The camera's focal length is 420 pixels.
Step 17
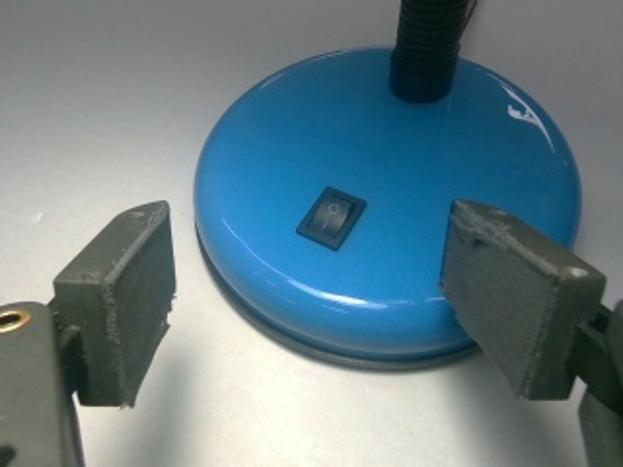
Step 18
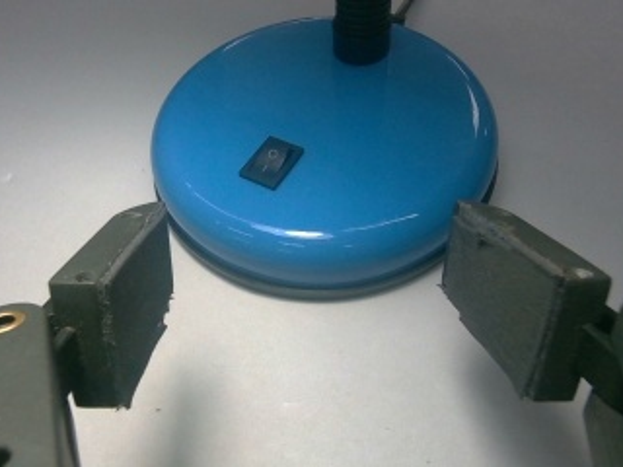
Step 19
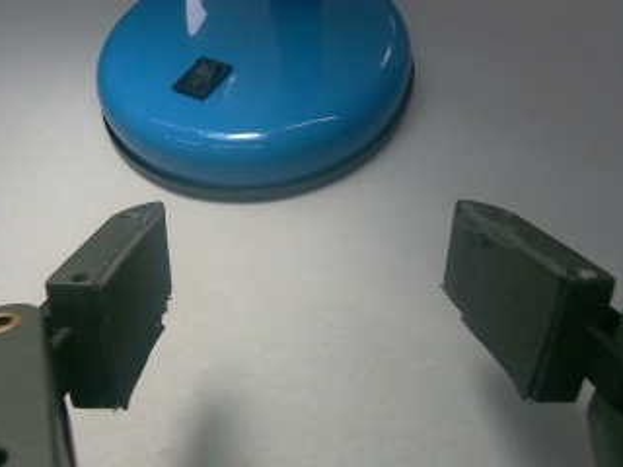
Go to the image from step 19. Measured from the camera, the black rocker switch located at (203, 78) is 16.1 centimeters away.
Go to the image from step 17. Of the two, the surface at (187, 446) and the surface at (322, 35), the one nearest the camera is the surface at (187, 446).
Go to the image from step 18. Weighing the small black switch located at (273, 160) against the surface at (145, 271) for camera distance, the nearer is the surface at (145, 271).
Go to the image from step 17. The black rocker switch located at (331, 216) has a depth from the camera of 13.7 centimeters.
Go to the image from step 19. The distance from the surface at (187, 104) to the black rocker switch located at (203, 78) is 1.2 centimeters.
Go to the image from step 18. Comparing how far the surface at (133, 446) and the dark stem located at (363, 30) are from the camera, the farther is the dark stem located at (363, 30).
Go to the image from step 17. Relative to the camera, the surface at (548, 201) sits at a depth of 14.2 centimeters.
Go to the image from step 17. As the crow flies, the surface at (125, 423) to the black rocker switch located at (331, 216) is 9.3 centimeters.
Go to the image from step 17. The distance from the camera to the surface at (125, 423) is 13.0 centimeters.
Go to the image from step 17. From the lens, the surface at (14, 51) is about 25.4 centimeters away.
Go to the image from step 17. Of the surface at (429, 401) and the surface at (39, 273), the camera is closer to the surface at (429, 401).
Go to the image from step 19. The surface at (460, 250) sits 9.7 centimeters from the camera.
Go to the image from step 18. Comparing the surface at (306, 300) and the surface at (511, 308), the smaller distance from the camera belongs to the surface at (511, 308).
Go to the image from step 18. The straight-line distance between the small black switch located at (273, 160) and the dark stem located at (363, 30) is 6.8 centimeters.
